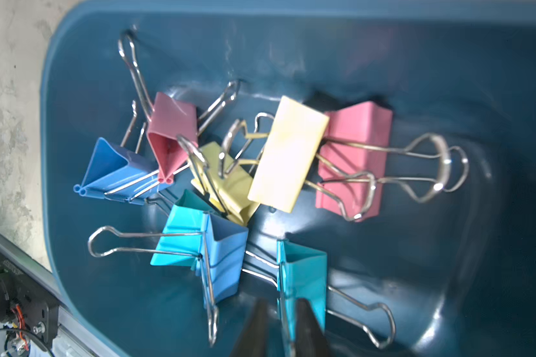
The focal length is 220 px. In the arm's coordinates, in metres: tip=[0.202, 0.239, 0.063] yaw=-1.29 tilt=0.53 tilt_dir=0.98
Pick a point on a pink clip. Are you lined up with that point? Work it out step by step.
Pink clip: pixel (173, 116)
Where the gripper would land: (294, 293)
Error right in the image: about -0.079 m
Error up in the image: about 0.089 m
Image right, in the arm's axes = (cos(yaw), sin(yaw)) = (cos(-1.29), sin(-1.29)) = (0.277, -0.961)
Image up, in the arm's axes = (-sin(yaw), cos(yaw)) = (0.961, 0.277)
Move = error right * image right + error up * image up = -0.079 * (0.277, -0.961) + 0.089 * (0.961, 0.277) = (0.064, 0.101) m
New position = tip + move = (0.202, 0.239) + (0.064, 0.101) = (0.266, 0.340) m
Length of the move = sqrt(0.064^2 + 0.101^2) = 0.120 m
Lined up (within 0.02 m)? 0.120 >= 0.02, so no
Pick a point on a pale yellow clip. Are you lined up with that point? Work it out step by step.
Pale yellow clip: pixel (298, 125)
Where the gripper would land: (294, 293)
Error right in the image: about 0.001 m
Error up in the image: about 0.079 m
Image right, in the arm's axes = (cos(yaw), sin(yaw)) = (cos(-1.29), sin(-1.29)) = (0.277, -0.961)
Image up, in the arm's axes = (-sin(yaw), cos(yaw)) = (0.961, 0.277)
Move = error right * image right + error up * image up = 0.001 * (0.277, -0.961) + 0.079 * (0.961, 0.277) = (0.076, 0.021) m
New position = tip + move = (0.202, 0.239) + (0.076, 0.021) = (0.278, 0.260) m
Length of the move = sqrt(0.076^2 + 0.021^2) = 0.079 m
Lined up (within 0.02 m)? 0.079 >= 0.02, so no
